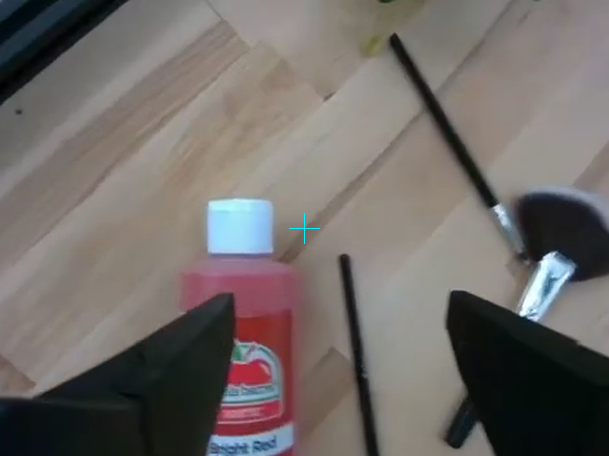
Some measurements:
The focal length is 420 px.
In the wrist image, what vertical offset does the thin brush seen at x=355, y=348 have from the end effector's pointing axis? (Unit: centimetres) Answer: 6.8 down
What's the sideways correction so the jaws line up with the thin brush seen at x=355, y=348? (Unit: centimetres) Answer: 1.5 to the right
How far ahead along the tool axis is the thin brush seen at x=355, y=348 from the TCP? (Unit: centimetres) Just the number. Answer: 8.0
